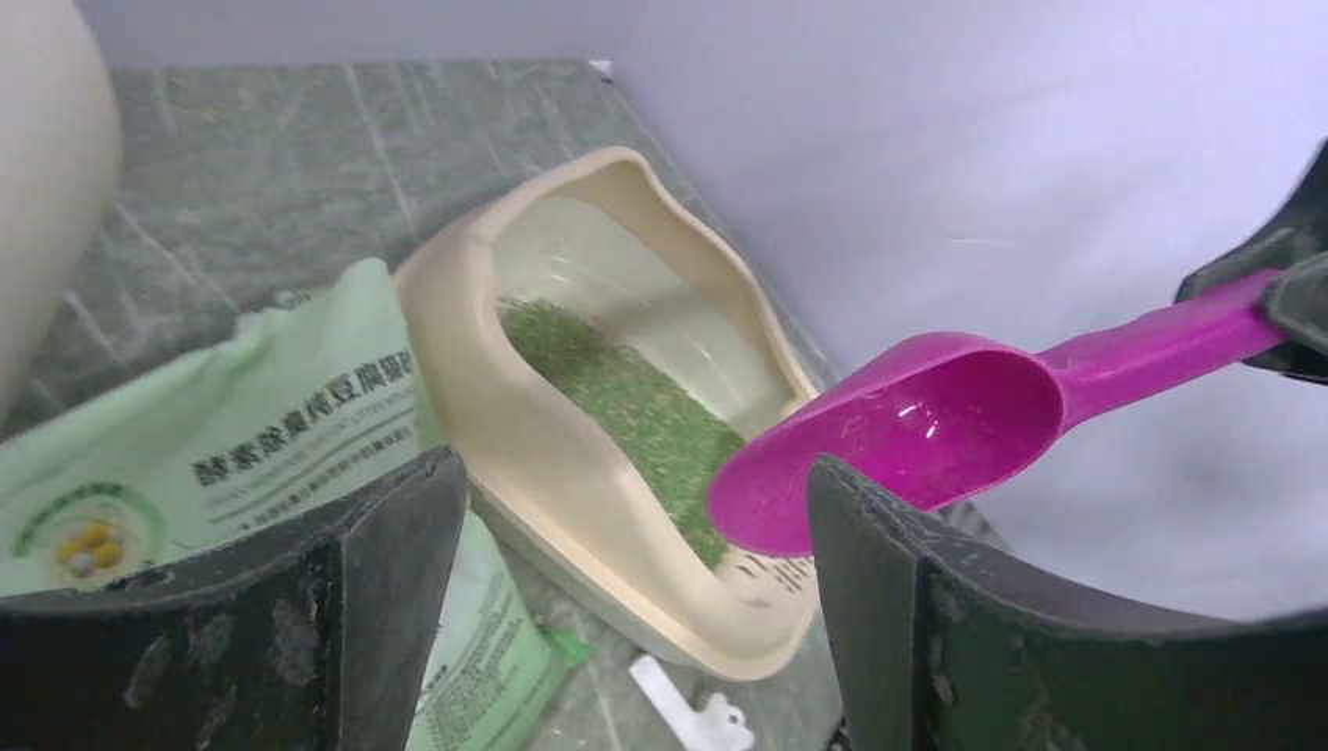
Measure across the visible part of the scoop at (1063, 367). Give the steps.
True size ≈ 20.5 cm
Edge pixels: (709, 509), (1264, 287)
Apparent size = √((1264 − 709)² + (509 − 287)²) = 598 px
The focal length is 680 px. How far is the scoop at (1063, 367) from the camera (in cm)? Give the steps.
Distance = focal length × true size ÷ apparent size = 680 × 20.5 ÷ 598 = 23.3 cm
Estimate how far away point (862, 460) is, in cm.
22.0
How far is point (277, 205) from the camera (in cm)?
48.5
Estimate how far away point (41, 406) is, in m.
0.35
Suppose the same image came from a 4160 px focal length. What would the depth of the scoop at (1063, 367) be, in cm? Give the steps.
Distance = focal length × true size ÷ apparent size = 4160 × 20.5 ÷ 598 = 142.6 cm
